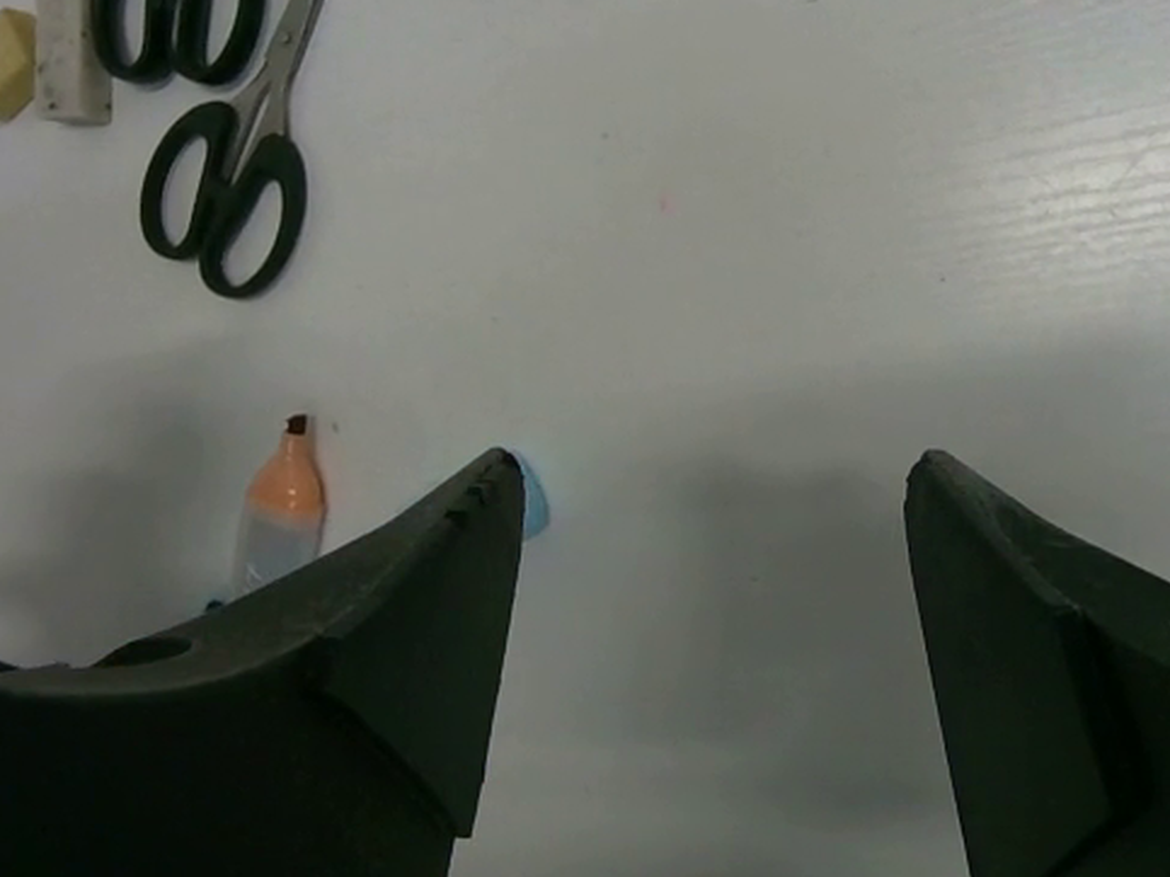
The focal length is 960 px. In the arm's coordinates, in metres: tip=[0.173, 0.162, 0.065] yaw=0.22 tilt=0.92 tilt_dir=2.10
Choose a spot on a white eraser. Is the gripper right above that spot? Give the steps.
White eraser: pixel (71, 35)
Going straight down, the gripper lands at: (843, 430)
Error right in the image: about -0.239 m
Error up in the image: about 0.119 m
Image right, in the arm's axes = (cos(yaw), sin(yaw)) = (cos(0.22), sin(0.22)) = (0.976, 0.218)
Image up, in the arm's axes = (-sin(yaw), cos(yaw)) = (-0.218, 0.976)
Move = error right * image right + error up * image up = -0.239 * (0.976, 0.218) + 0.119 * (-0.218, 0.976) = (-0.259, 0.064) m
Target = tip + move = (0.173, 0.162) + (-0.259, 0.064) = (-0.086, 0.226) m
Length of the move = sqrt((-0.259)^2 + 0.064^2) = 0.267 m
Lined up (within 0.02 m)? 0.267 >= 0.02, so no
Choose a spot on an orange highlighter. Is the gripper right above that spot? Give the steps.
Orange highlighter: pixel (282, 502)
Going straight down, the gripper lands at: (843, 430)
Error right in the image: about -0.159 m
Error up in the image: about -0.023 m
Image right, in the arm's axes = (cos(yaw), sin(yaw)) = (cos(0.22), sin(0.22)) = (0.976, 0.218)
Image up, in the arm's axes = (-sin(yaw), cos(yaw)) = (-0.218, 0.976)
Move = error right * image right + error up * image up = -0.159 * (0.976, 0.218) + (-0.023) * (-0.218, 0.976) = (-0.150, -0.057) m
Target = tip + move = (0.173, 0.162) + (-0.150, -0.057) = (0.023, 0.105) m
Length of the move = sqrt((-0.150)^2 + (-0.057)^2) = 0.160 m
Lined up (within 0.02 m)? 0.160 >= 0.02, so no
